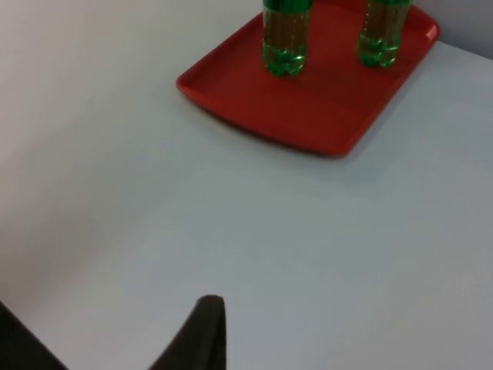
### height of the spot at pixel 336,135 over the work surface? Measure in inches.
0.0

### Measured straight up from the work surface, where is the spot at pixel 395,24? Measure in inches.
2.6

